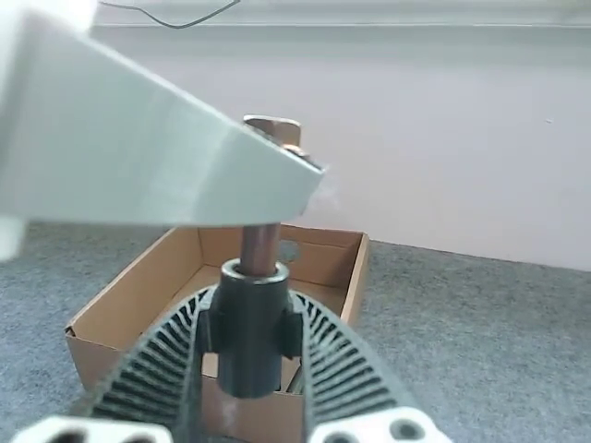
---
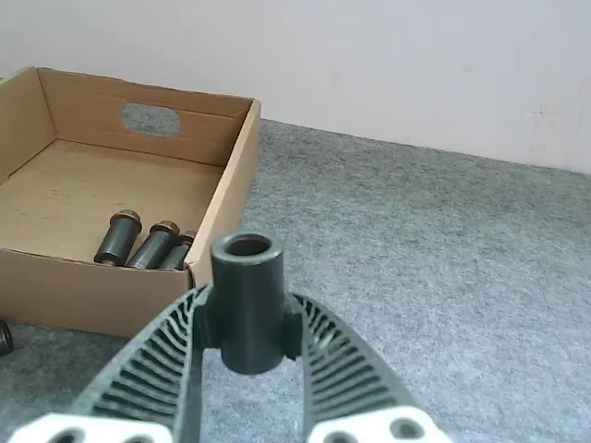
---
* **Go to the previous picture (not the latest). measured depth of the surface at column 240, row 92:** 486 mm
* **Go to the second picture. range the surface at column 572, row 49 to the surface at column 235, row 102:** 300 mm
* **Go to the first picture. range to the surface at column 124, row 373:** 87 mm
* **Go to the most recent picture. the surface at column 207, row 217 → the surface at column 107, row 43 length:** 320 mm
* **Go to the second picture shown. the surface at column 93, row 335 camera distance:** 232 mm
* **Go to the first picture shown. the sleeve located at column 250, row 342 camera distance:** 108 mm
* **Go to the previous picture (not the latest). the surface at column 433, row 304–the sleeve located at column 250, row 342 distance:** 342 mm
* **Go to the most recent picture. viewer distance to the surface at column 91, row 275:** 195 mm
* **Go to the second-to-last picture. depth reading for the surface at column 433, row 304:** 414 mm
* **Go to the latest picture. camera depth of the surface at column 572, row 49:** 368 mm
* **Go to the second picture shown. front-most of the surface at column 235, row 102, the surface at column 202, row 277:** the surface at column 202, row 277
